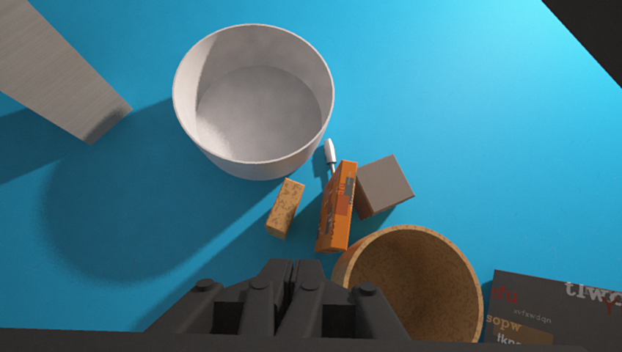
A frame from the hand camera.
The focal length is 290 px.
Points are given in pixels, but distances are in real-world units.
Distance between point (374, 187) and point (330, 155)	53 millimeters
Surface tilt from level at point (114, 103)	90 degrees
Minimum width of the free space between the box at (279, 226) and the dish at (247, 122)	15 millimeters
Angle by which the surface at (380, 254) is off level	0 degrees
